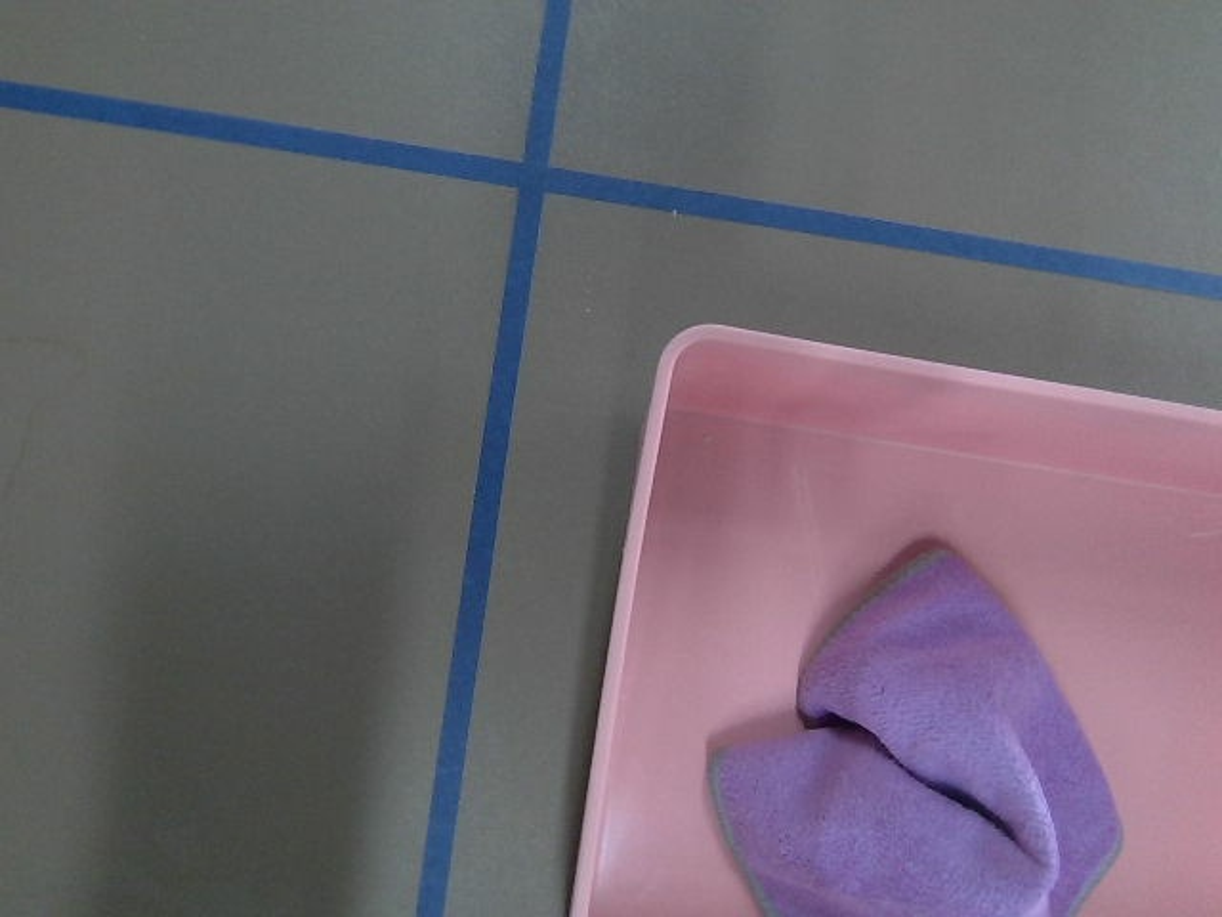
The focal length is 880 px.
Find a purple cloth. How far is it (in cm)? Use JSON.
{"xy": [917, 755], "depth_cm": 29.4}
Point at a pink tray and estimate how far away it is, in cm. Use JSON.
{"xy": [640, 652], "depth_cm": 33.7}
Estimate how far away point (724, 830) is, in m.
0.33
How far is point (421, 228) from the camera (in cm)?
34.0
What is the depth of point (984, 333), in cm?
35.8
